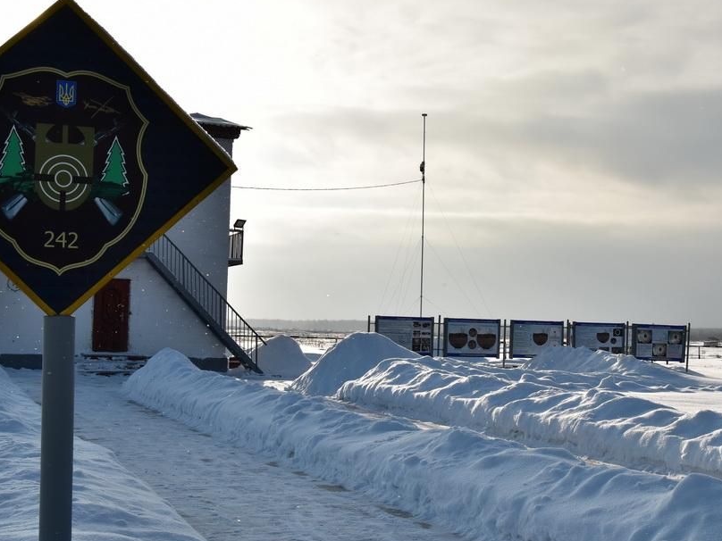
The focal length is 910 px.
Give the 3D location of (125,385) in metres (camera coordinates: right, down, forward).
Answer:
(-5.95, 2.92, 23.32)

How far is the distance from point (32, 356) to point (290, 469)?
820 inches

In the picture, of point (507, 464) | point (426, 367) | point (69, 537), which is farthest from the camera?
point (426, 367)

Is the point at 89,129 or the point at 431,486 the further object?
the point at 431,486

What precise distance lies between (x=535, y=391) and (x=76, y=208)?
1319 cm

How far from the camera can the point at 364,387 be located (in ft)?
67.1

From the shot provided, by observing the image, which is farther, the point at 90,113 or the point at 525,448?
the point at 525,448

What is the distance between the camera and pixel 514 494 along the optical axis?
818 cm

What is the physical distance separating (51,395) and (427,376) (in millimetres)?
15384

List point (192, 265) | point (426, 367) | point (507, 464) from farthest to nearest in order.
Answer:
point (192, 265)
point (426, 367)
point (507, 464)

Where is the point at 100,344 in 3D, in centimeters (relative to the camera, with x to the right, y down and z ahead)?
(-865, 247, 3072)

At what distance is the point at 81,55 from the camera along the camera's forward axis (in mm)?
5002

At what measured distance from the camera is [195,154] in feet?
16.7

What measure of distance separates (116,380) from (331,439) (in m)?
17.0

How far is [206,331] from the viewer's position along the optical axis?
31604 millimetres

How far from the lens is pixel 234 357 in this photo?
3264 cm

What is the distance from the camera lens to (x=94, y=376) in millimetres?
28795

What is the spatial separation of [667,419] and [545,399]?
10.1 ft

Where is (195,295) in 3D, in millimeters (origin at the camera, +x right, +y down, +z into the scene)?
(-5758, 901, 32014)

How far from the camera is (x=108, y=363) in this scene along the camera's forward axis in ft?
97.8

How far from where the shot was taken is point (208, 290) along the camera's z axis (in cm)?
3239

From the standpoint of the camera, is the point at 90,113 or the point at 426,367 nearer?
the point at 90,113

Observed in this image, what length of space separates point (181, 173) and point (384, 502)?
17.7ft
